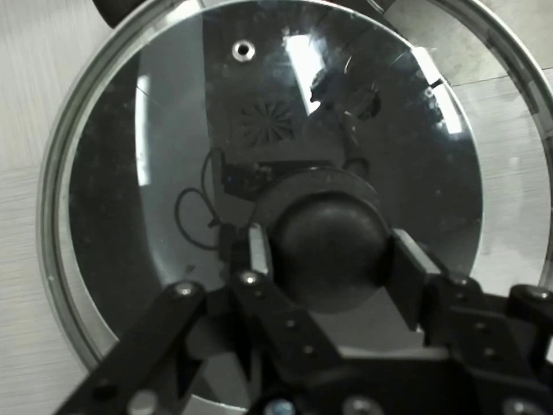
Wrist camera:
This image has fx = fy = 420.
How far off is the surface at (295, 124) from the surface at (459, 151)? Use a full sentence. The direct distance between the surface at (459, 151) and the surface at (295, 124) works out to 8.6 centimeters.
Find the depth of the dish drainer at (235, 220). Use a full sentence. The camera can't see the dish drainer from here.
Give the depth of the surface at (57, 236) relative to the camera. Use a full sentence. Along the camera's viewing axis, the surface at (57, 236) is 21.5 centimeters out.
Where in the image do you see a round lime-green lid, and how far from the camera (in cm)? There isn't a round lime-green lid in this view.
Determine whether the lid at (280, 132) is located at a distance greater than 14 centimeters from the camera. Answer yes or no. yes
